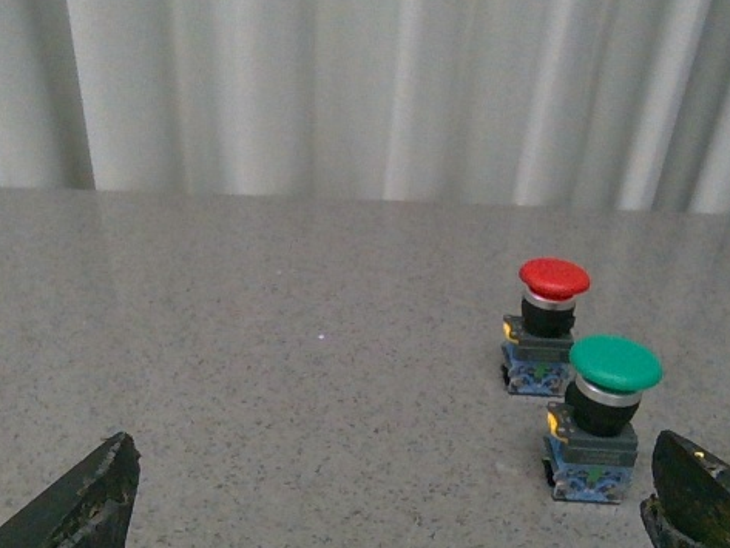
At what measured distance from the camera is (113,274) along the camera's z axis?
19.06 inches

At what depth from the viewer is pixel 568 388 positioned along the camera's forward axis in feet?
0.946

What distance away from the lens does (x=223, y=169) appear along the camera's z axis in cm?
68.1

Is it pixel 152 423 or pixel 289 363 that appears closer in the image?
pixel 152 423

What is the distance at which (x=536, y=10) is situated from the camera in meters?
0.612

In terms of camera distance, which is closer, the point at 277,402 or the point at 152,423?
the point at 152,423

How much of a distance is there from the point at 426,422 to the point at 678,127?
499 mm

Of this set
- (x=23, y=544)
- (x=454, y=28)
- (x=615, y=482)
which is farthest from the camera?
(x=454, y=28)

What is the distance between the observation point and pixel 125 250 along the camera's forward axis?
20.66 inches

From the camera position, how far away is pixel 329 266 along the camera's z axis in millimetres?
521

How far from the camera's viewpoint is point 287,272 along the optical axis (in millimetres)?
505

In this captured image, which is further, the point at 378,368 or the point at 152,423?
the point at 378,368

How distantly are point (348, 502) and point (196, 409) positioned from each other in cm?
10.7

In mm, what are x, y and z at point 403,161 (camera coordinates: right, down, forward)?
(40, -117, 656)

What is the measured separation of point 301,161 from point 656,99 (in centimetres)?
36.6

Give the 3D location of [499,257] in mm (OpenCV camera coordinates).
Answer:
(119, -14, 558)

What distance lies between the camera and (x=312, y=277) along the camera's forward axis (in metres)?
0.501

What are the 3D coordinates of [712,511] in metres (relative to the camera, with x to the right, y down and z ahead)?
(0.047, 0.033, 0.084)

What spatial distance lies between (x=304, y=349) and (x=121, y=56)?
1.293 feet

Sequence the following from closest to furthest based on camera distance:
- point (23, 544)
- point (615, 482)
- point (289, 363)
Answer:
point (23, 544) → point (615, 482) → point (289, 363)

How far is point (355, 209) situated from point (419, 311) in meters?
0.220

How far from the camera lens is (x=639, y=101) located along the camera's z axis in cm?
65.6

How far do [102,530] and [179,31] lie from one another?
0.631m
